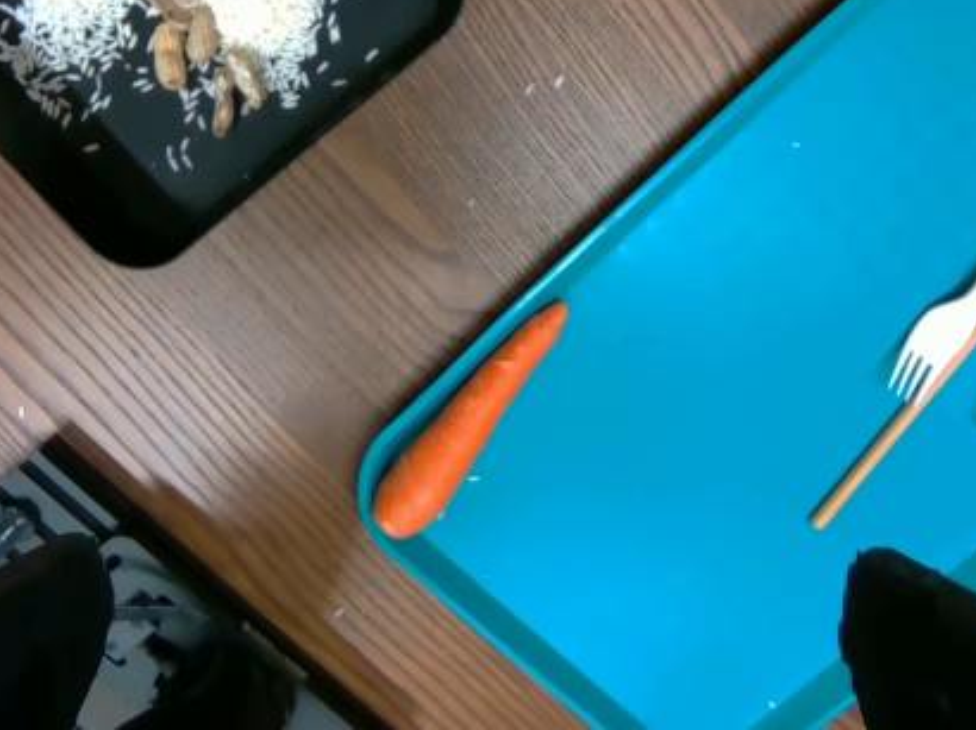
**The black tray at <139, 205> sideways from the fingers: how far?**
Left by 15.1 centimetres

**How much more forward travel do the fingers need to be level with the black tray at <139, 205>?**
25.6 centimetres

**In 3D, how far are the fingertips from the carrot at <432, 469>?**
26.8 centimetres

